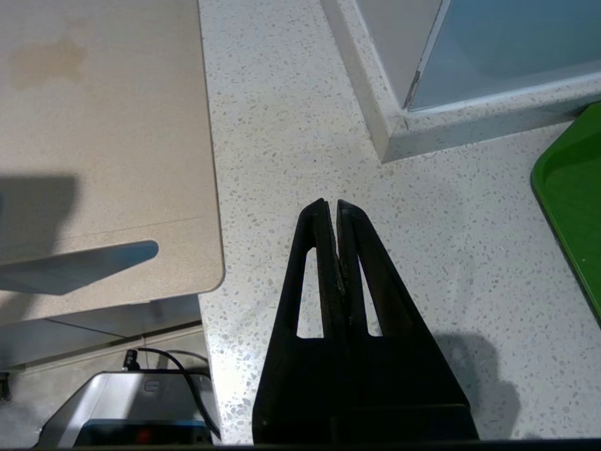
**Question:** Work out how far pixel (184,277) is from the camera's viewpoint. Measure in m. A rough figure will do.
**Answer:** 0.34 meters

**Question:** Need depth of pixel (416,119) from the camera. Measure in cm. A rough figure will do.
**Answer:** 33 centimeters

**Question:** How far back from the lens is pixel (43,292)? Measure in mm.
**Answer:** 337 millimeters

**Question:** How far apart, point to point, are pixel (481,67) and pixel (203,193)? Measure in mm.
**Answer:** 250 millimeters

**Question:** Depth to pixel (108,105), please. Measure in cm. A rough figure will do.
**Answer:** 39 centimeters

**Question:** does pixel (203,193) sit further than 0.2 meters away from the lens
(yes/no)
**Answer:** yes

